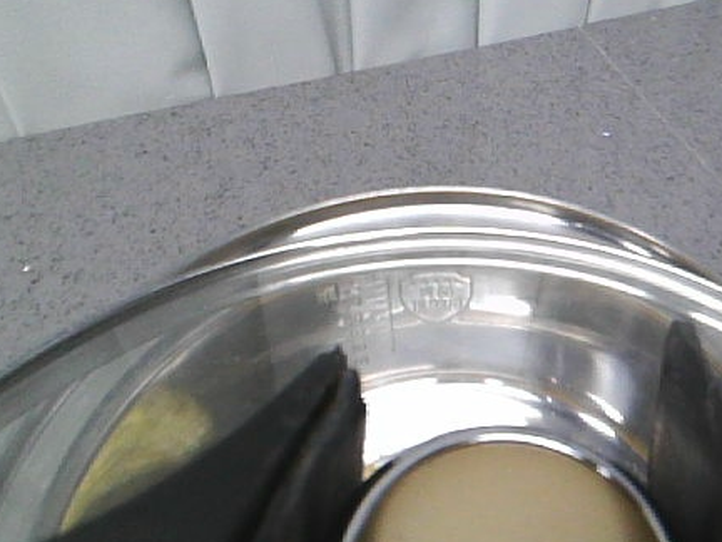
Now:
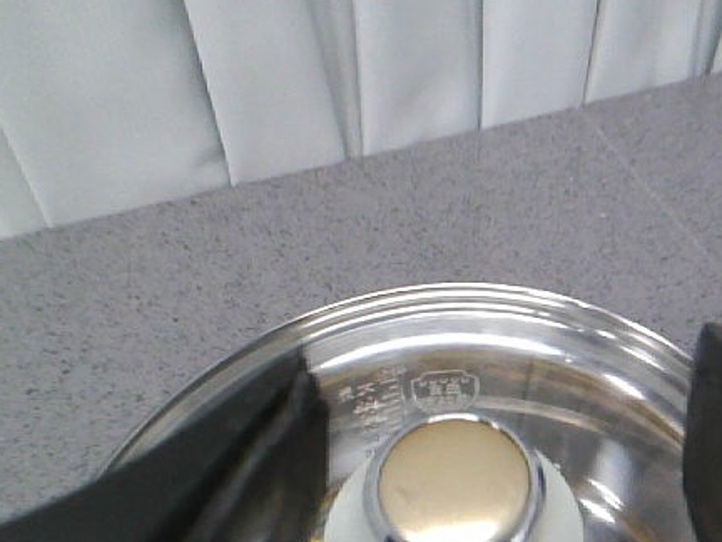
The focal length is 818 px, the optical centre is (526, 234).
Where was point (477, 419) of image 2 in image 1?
moved
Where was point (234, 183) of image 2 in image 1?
[217, 95]
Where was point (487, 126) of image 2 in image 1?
[484, 43]
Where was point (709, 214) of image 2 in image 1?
[718, 135]
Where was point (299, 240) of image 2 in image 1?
[285, 153]
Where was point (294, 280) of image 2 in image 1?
[280, 193]
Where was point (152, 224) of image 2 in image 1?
[129, 135]
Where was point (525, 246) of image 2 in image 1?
[524, 164]
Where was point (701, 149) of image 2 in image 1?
[709, 71]
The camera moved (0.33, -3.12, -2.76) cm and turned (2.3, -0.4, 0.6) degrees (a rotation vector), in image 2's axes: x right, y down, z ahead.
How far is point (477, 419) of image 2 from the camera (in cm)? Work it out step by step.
In image 1: it moved, so can't triangulate
Depth ≈ 21.5 cm
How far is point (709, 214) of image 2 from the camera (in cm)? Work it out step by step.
In image 1: (718, 135)
Lens distortion: small
With the camera's turn undone = (718, 135) rotated by (-2.3, 0.4, -0.6) degrees = (722, 166)
Parallax in y = 166 - 214 = -48 px
Pixels from centre = 166 - 234 = -68 px
Depth = (focal length · move down - pixels from centre · move ahead) / parallax = (818 · (-3.12) - (-68) · (-2.76)) / (-48) = (-2552.16 - 187.68) / (-48) = -2739.84 / (-48) = 57.1 cm
